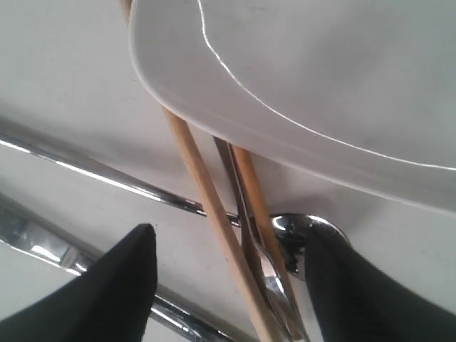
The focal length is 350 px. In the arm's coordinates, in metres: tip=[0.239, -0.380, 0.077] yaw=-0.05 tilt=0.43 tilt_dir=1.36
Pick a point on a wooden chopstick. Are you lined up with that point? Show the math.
Wooden chopstick: at (258, 206)
Where the gripper would land: (224, 233)
Offset right in the picture ≈ 0.016 m
Offset up in the picture ≈ 0.012 m
Picture right, in the arm's axes = (cos(yaw), sin(yaw)) = (cos(-0.05), sin(-0.05)) = (0.999, -0.050)
Picture up, in the arm's axes = (-sin(yaw), cos(yaw)) = (0.050, 0.999)
Move = offset right × picture right + offset up × picture up = 0.016 × (0.999, -0.050) + 0.012 × (0.050, 0.999) = (0.017, 0.011) m
New position = tip + move = (0.239, -0.380) + (0.017, 0.011) = (0.256, -0.369) m
Distance to move = √(0.017² + 0.011²) = 0.02025 m
Lined up (within 0.02 m)? 0.02025 ≥ 0.02, so no
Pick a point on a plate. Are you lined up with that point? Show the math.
Plate: at (336, 89)
Where the gripper would land: (224, 233)
Offset right in the picture ≈ 0.056 m
Offset up in the picture ≈ 0.068 m
Picture right, in the arm's axes = (cos(yaw), sin(yaw)) = (cos(-0.05), sin(-0.05)) = (0.999, -0.050)
Picture up, in the arm's axes = (-sin(yaw), cos(yaw)) = (0.050, 0.999)
Move = offset right × picture right + offset up × picture up = 0.056 × (0.999, -0.050) + 0.068 × (0.050, 0.999) = (0.059, 0.065) m
New position = tip + move = (0.239, -0.380) + (0.059, 0.065) = (0.298, -0.315) m
Distance to move = √(0.059² + 0.065²) = 0.088 m
Lined up (within 0.02 m)? 0.088 ≥ 0.02, so no
